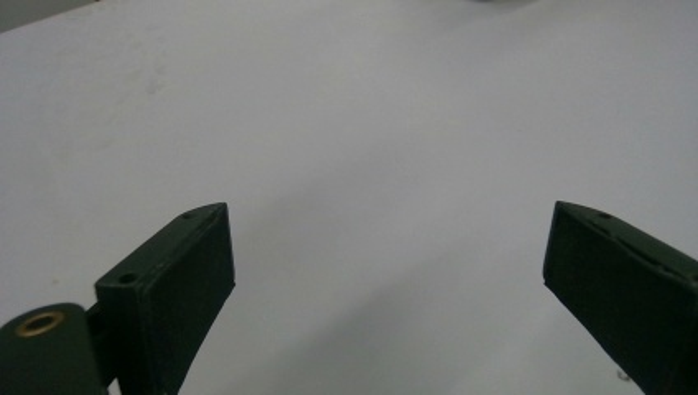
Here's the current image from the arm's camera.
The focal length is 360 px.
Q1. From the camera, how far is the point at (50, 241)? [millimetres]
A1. about 185 millimetres

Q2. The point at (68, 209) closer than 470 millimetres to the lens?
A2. yes

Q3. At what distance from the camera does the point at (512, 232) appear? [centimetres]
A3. about 16.1 centimetres

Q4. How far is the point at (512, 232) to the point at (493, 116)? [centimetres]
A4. about 7.7 centimetres

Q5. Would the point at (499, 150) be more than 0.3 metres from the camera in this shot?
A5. no

